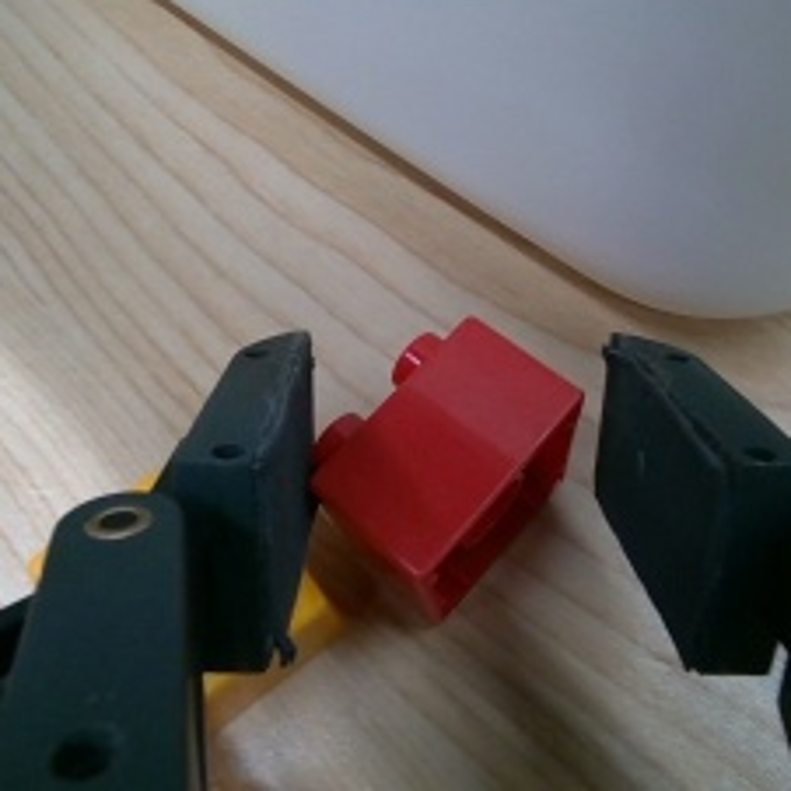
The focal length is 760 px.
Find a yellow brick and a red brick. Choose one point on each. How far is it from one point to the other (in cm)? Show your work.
Yellow brick: pixel (309, 628), depth ≈ 9.8 cm
Red brick: pixel (453, 467), depth ≈ 8.7 cm
Offset across the image ≈ 2.8 cm
Depth offset = 9.8 − 8.7 = 1.1 cm
Straight-line distance = √(offset across the image² + depth offset²) = √(2.8² + 1.1²) = 3.0 cm
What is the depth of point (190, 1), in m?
0.162
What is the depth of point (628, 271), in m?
0.116
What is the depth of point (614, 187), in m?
0.102
